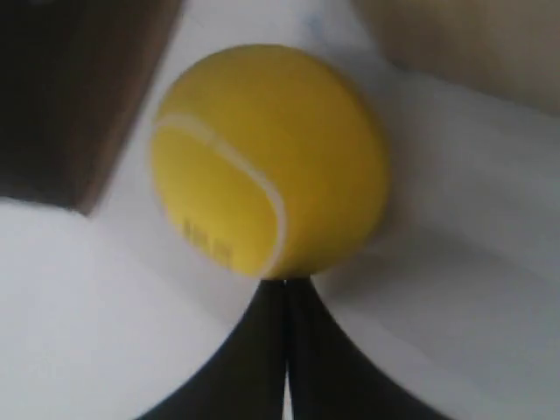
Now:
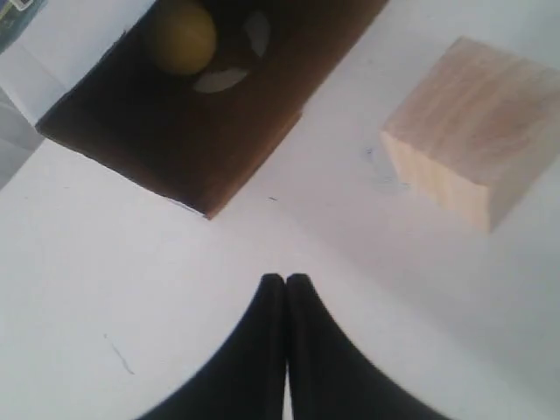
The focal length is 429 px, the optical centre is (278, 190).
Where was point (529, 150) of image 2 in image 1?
out of view
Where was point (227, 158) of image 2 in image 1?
[110, 123]
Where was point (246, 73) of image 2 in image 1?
out of view
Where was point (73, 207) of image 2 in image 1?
out of view
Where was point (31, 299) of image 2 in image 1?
out of view
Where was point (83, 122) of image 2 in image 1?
out of view
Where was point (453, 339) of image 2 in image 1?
out of view
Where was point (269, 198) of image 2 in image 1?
hidden
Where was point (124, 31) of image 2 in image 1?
out of view
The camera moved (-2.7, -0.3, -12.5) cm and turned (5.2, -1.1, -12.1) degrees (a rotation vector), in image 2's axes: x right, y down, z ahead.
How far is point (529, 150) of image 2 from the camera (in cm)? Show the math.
In image 1: out of view, so can't triangulate
Depth ~ 19.0 cm
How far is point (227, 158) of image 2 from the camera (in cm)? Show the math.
In image 1: (110, 123)
Lens distortion: small
With the camera's turn undone = (110, 123) rotated by (-5.2, 1.1, 12.1) degrees = (135, 130)
Disparity in x = 135 - 227 = -92 px
Pixels from centre = 135 - 278 = -143 px
Depth = (focal length * move right - pixels from centre * move ahead) / disparity = (429 * (-2.7) - (-143) * (-12.5)) / (-92) = (-1158.3 - 1787.5) / (-92) = -2945.8 / (-92) = 32.0 cm
